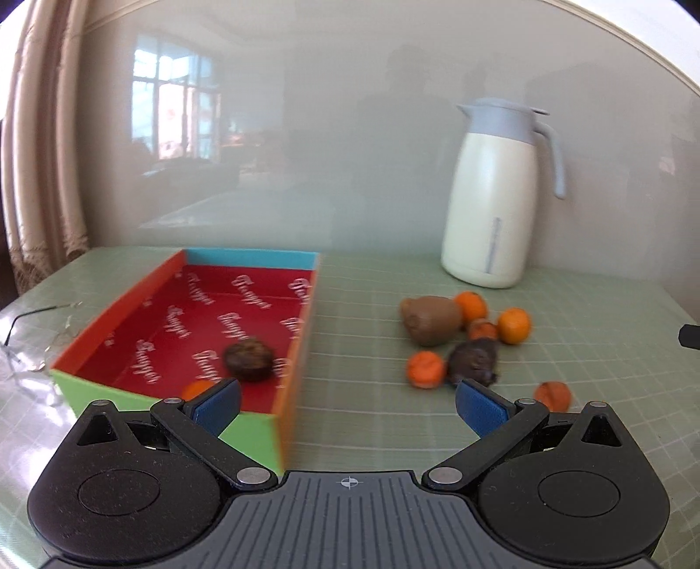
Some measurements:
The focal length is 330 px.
What is the distance between the camera and the surface at x=304, y=363? Measure in mm.
Answer: around 268 mm
What is the distance between the camera and the surface at x=380, y=358? Measure in mm.
Answer: around 293 mm
What is the distance between the camera and the surface at x=330, y=275? Measure in mm.
Answer: around 451 mm
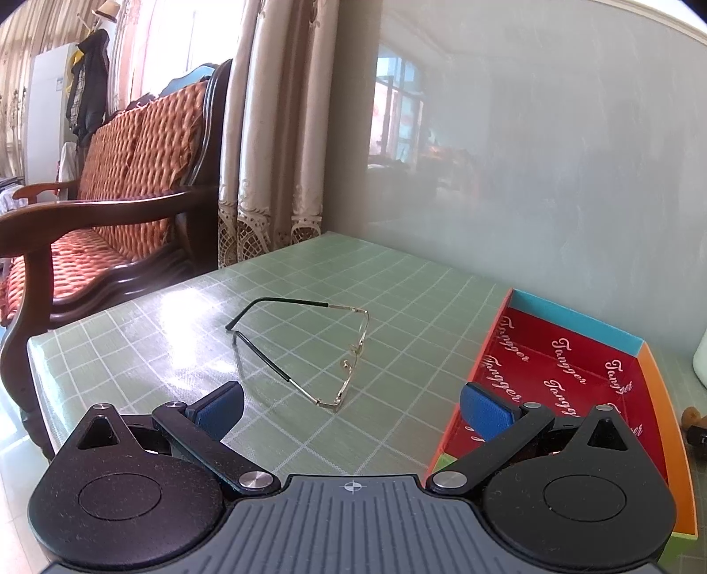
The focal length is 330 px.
What is the distance between the camera and the surface at x=231, y=285? Measure in mm.
Answer: around 375 mm
What is the distance between the camera and the surface at x=528, y=331? Measure in mm.
Answer: around 313 mm
What is the distance between the camera and the surface at x=439, y=293? Measure in mm.
Answer: around 422 mm
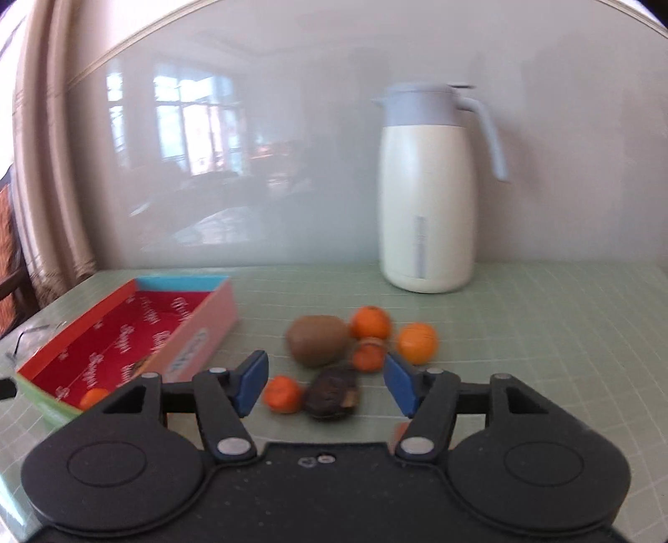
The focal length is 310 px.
What is the distance between the camera and the surface at x=552, y=352? Measure in mm.
Answer: around 251 mm
What is the distance between the camera and the surface at x=376, y=361? Measure in mm.
Answer: around 262 mm
What is the distance between the camera and the surface at x=185, y=513? Measure in mm.
Answer: around 37 mm
